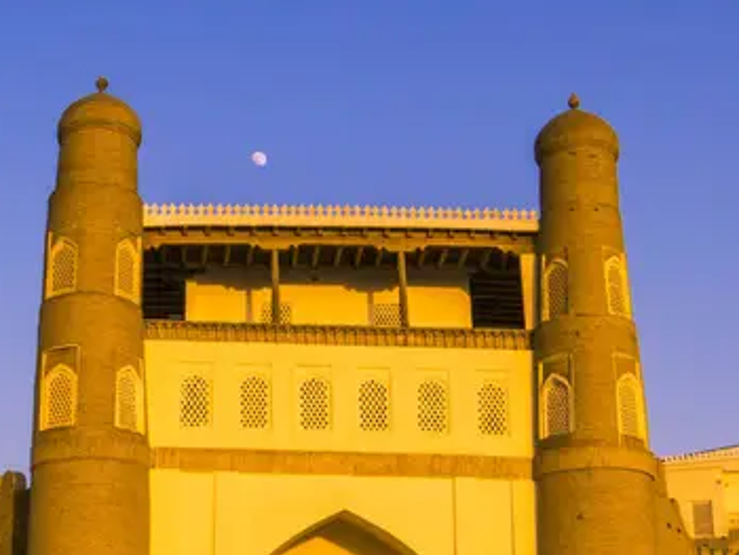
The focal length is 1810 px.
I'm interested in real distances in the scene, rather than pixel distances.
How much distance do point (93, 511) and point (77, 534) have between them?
40 centimetres

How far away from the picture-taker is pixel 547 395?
27.9 m

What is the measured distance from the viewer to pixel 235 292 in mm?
29779

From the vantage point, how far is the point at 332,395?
2779 cm

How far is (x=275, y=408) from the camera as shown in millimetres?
27586

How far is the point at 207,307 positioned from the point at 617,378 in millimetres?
6827

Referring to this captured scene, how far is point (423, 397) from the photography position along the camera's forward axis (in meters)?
28.0

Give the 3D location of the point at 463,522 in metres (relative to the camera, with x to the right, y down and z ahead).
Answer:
(1.41, 3.69, 27.34)

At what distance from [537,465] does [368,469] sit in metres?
2.57

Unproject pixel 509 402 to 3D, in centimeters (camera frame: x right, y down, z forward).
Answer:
(217, 193, 2814)

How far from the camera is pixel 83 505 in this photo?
25.6m

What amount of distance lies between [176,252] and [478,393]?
17.9 feet

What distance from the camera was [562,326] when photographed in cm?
2797

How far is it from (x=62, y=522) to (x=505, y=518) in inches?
263

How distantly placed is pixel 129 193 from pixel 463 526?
723cm

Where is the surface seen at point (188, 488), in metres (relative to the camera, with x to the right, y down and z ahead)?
(-2.69, 3.14, 26.88)

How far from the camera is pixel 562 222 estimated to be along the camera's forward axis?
94.0ft

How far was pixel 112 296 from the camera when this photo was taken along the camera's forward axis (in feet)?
88.8
